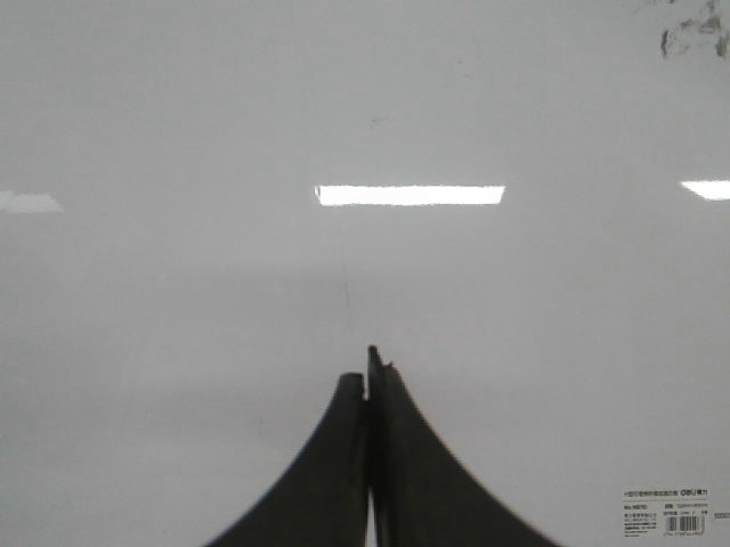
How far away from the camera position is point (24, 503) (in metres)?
0.335

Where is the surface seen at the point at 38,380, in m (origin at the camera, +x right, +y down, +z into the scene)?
(-0.186, 0.069, 0.327)

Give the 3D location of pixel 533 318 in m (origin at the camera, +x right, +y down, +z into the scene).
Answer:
(0.099, 0.033, 0.323)

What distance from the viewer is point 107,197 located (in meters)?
0.317

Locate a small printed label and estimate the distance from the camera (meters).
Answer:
(675, 516), 0.349 meters

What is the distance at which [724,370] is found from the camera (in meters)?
0.330

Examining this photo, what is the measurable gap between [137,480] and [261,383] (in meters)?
0.095

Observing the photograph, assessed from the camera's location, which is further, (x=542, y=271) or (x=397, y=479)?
(x=542, y=271)

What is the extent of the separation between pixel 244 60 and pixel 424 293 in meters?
0.163

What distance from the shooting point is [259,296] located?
320mm

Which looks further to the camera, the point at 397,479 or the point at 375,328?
the point at 375,328

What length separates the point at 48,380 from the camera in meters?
0.327

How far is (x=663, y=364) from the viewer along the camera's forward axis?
32.8cm

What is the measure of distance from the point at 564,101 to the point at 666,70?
2.26 inches

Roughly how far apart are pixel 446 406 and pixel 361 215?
4.81 inches

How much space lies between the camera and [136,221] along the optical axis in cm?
31.7

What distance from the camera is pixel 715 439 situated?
339 mm
